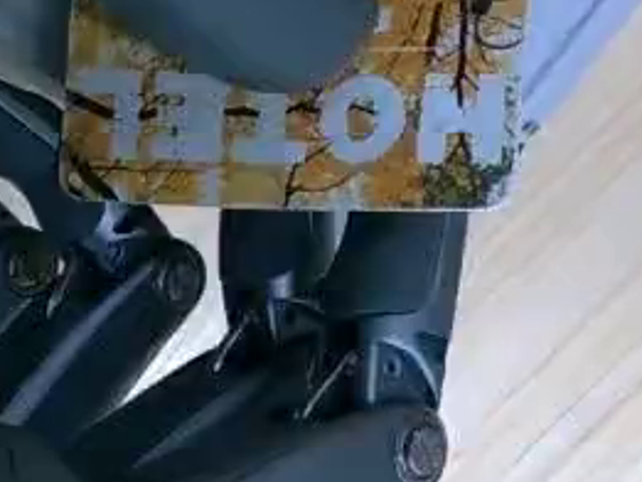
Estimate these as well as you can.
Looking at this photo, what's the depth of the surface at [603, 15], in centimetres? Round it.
15
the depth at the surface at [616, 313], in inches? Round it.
8
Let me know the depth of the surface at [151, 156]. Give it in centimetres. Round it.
12
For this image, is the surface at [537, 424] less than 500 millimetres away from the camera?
Yep
